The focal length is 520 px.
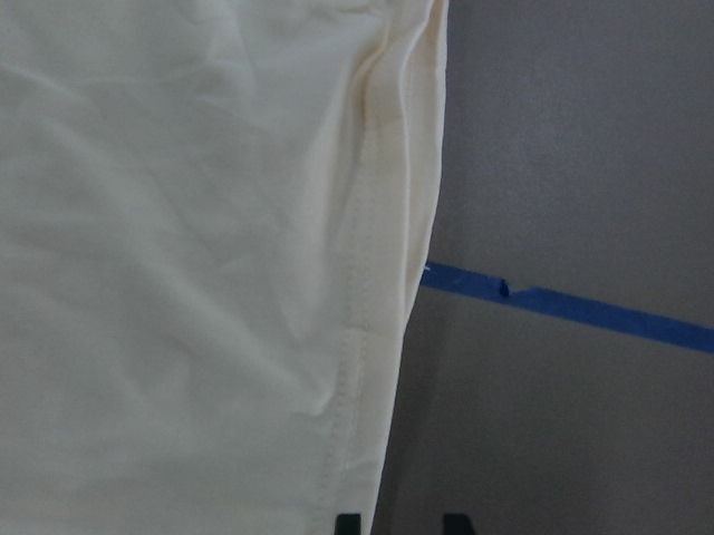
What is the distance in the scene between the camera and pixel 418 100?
20.9cm

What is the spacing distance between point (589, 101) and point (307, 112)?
0.401 feet

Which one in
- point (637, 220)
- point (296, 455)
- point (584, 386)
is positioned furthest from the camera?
point (637, 220)

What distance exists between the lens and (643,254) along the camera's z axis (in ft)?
0.667

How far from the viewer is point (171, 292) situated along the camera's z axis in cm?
18.6

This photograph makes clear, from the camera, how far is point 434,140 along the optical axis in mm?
207

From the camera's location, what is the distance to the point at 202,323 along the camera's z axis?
183mm

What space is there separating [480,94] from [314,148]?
77mm

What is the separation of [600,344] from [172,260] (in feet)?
0.529

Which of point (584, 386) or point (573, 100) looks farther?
point (573, 100)

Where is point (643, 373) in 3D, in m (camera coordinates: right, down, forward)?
(0.105, 0.040, 0.190)

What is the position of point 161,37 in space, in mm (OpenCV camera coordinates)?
(-77, -90, 202)

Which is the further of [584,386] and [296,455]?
[584,386]

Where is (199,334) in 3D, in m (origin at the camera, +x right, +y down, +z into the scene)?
(-0.056, 0.024, 0.182)

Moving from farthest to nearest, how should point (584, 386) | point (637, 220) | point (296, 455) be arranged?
point (637, 220) > point (584, 386) > point (296, 455)

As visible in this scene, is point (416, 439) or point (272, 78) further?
point (272, 78)

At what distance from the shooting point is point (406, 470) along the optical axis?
0.177 meters

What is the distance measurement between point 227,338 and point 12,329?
0.071 metres

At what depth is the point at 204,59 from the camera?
200 millimetres

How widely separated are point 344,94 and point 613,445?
6.48 inches

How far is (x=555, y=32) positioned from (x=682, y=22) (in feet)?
0.204

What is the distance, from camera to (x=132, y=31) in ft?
0.667

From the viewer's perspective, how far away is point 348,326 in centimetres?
18.5
